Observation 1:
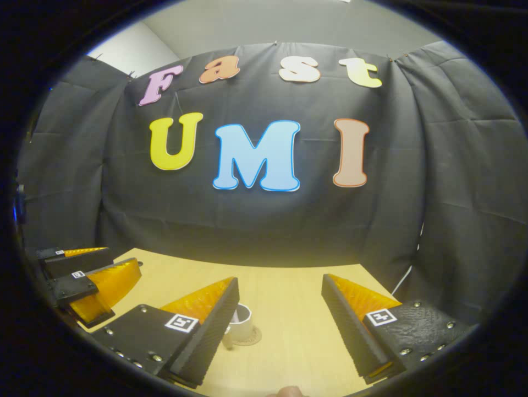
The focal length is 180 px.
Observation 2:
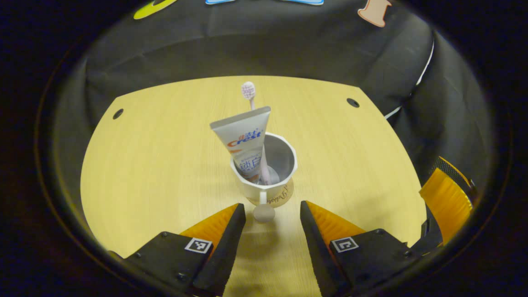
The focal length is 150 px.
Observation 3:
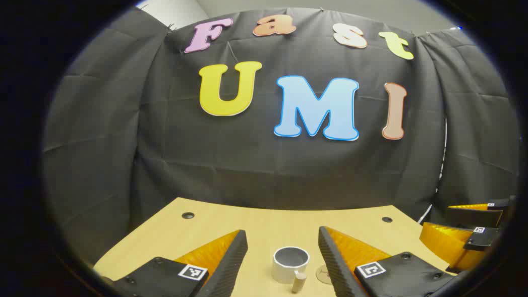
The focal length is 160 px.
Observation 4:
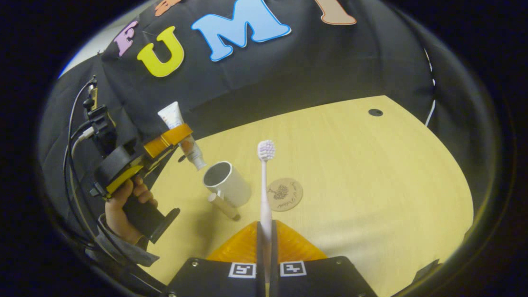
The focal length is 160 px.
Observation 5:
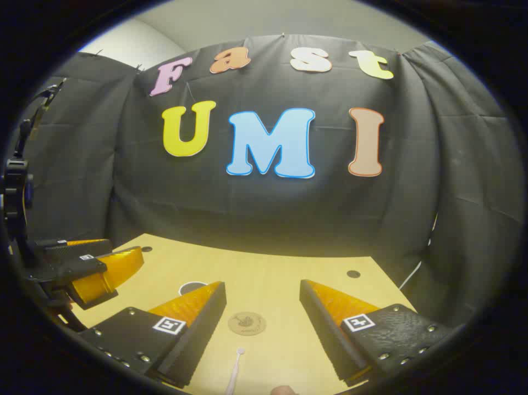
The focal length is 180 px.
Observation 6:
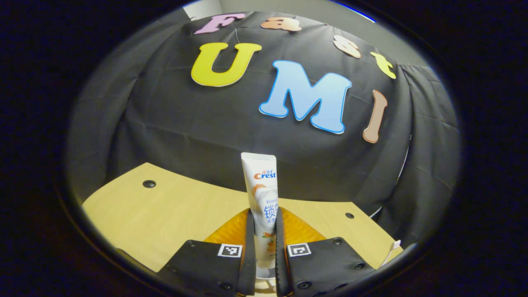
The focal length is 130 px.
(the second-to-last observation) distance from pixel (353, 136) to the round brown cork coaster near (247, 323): 76.4 centimeters
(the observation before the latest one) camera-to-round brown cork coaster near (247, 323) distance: 31.2 centimeters
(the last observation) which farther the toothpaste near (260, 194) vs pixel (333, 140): pixel (333, 140)
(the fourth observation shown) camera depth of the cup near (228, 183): 29.6 centimeters
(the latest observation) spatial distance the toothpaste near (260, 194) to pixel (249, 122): 43.5 centimeters
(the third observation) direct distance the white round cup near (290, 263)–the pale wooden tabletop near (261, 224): 28.4 centimeters
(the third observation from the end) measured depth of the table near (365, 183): 26.6 centimeters
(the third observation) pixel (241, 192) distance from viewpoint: 70.0 centimeters
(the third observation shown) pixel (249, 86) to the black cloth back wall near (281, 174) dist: 45.5 centimeters
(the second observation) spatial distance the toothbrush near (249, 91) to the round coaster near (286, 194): 19.6 centimeters
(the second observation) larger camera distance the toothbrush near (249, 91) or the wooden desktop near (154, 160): the wooden desktop
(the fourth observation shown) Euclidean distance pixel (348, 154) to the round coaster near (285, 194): 19.7 centimeters
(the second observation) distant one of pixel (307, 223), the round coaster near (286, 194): the round coaster near (286, 194)
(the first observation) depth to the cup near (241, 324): 26.8 centimeters
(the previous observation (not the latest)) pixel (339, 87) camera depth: 56.4 centimeters
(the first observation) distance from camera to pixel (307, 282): 56.4 centimeters
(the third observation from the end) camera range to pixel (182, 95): 66.6 centimeters
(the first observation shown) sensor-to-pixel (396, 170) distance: 58.3 centimeters
